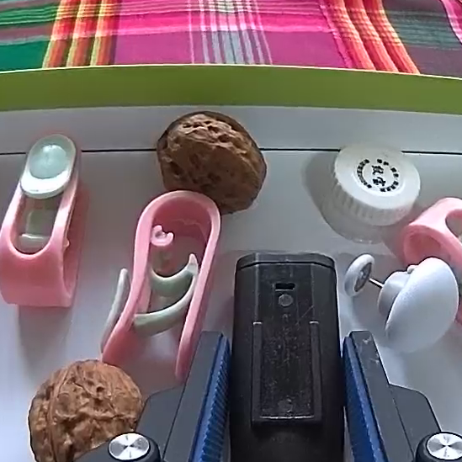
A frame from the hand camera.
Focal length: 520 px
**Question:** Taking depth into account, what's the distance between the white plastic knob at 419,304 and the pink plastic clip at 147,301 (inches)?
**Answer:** 2.6 inches

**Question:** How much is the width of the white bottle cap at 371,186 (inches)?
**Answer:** 1.0 inches

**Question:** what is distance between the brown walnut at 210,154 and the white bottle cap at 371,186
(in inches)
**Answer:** 1.8 inches

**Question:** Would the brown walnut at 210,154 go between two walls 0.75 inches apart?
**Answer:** no

